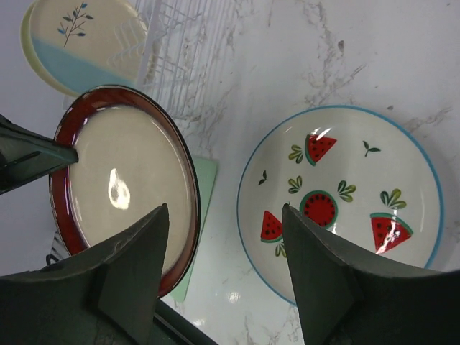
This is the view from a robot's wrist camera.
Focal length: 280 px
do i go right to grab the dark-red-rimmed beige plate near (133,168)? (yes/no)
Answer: no
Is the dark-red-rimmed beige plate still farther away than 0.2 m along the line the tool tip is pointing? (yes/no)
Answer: no
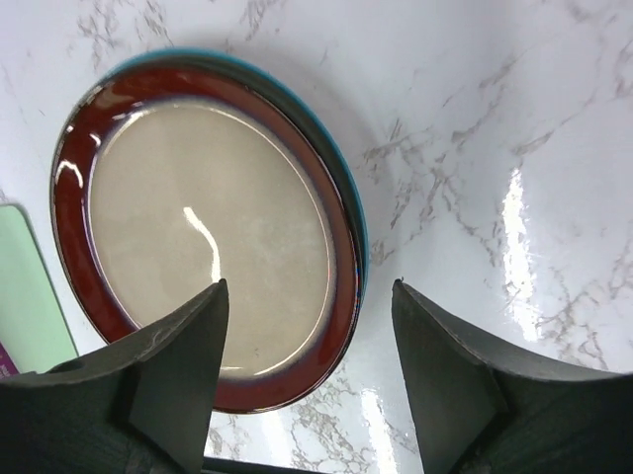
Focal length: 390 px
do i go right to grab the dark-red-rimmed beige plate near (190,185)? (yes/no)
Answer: no
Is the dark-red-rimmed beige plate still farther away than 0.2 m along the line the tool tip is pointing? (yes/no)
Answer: no
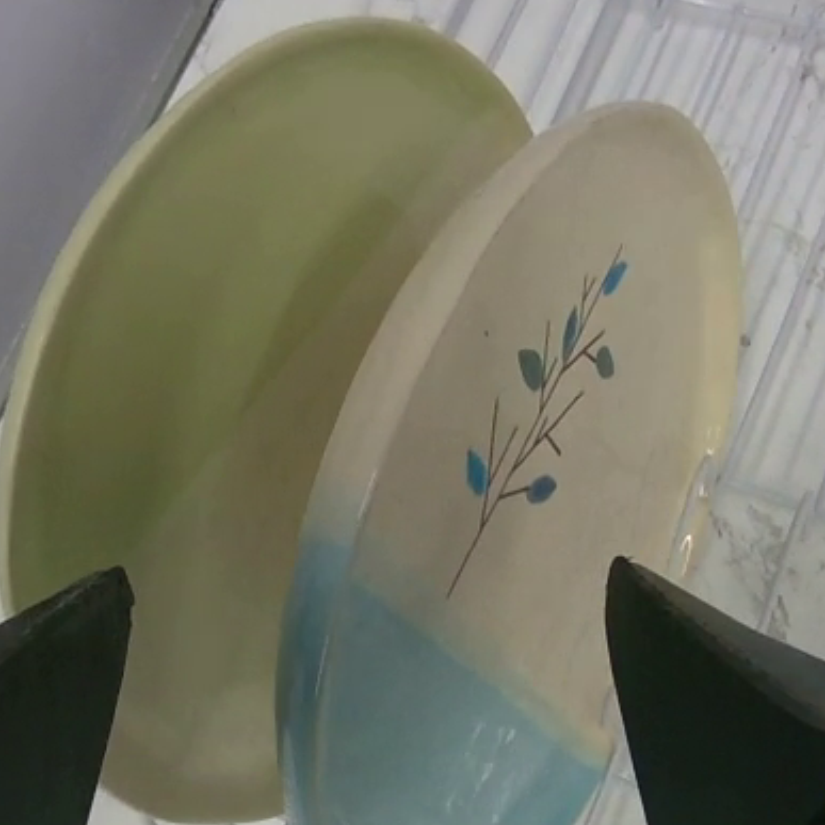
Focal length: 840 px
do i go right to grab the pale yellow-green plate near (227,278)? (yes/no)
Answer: no
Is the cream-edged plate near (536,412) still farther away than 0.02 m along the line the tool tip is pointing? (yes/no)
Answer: yes
